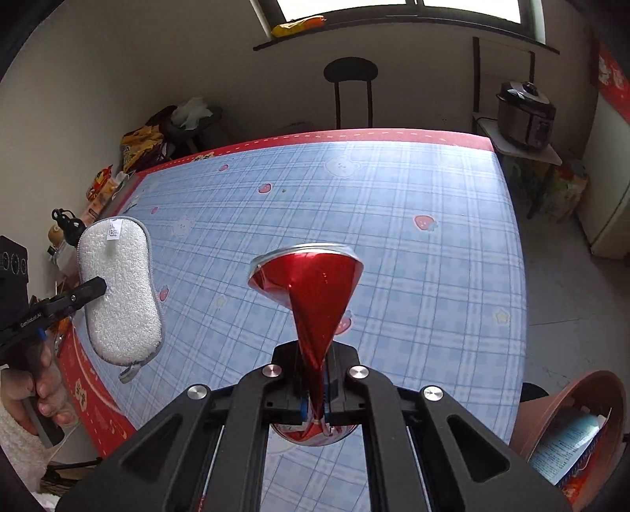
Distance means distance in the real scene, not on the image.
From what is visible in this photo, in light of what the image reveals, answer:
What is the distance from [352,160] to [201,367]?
387 mm

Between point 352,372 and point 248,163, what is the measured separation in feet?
1.641

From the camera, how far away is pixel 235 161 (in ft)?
1.657

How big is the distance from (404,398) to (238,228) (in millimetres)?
354

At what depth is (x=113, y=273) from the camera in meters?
0.184

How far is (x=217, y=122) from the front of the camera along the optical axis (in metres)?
1.157

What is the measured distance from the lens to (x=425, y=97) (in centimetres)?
92.2

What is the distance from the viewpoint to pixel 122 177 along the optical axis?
82.1 centimetres

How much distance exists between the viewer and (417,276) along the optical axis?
0.245 metres

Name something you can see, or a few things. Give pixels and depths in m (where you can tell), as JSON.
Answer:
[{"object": "red can", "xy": [311, 292], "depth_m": 0.076}, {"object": "brown bin", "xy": [571, 418]}]

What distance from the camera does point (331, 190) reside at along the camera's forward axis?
355 millimetres

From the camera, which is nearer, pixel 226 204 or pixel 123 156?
pixel 226 204

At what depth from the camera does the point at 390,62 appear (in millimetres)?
806

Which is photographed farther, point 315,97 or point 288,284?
point 315,97

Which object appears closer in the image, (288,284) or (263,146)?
(288,284)

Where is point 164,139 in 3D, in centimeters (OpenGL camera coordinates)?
(-79.0, 65.2, -99.1)

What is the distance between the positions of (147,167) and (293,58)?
87.3 cm

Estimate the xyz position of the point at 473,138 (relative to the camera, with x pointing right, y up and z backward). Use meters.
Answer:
(0.294, 0.229, -0.332)
